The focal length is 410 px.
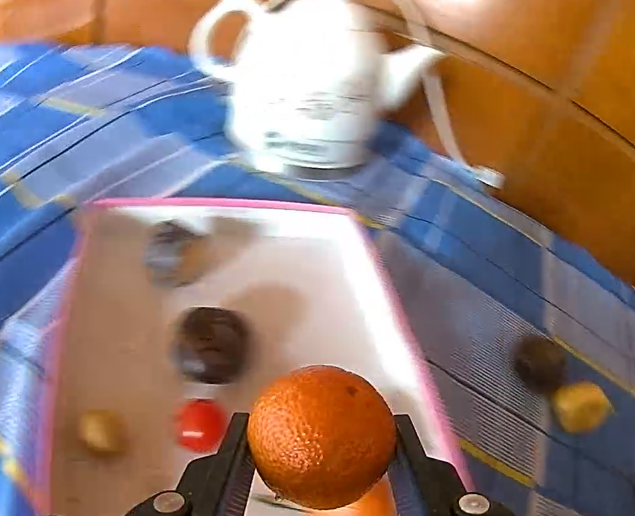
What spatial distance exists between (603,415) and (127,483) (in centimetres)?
32.5

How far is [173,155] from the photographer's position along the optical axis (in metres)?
0.362

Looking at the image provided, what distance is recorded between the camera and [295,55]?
0.326 metres

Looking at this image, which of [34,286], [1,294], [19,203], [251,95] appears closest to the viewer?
[1,294]

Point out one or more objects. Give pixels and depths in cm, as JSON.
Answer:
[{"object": "white kettle", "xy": [316, 86], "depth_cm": 33.4}, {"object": "pink-rimmed white tray", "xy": [223, 204], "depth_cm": 28.2}, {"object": "small red fruit", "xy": [199, 424], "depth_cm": 16.4}, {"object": "small yellowish fruit", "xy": [101, 433], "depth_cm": 14.8}]

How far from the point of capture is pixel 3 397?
0.530 feet

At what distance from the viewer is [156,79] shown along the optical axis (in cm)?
52.1

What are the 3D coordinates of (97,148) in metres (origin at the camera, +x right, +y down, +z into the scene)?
(-0.205, -0.110, 0.338)

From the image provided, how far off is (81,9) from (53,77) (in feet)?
0.803

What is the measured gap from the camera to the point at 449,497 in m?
0.071

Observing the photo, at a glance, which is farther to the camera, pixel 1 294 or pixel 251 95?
pixel 251 95

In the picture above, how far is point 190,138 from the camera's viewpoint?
39.6cm

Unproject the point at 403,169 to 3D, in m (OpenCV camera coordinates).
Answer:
(0.099, -0.105, 0.467)

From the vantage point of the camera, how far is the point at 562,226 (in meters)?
0.495

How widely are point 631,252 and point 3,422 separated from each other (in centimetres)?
68.8

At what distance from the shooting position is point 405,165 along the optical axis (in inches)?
18.87

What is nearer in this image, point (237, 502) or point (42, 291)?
point (237, 502)

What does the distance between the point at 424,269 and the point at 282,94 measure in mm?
193
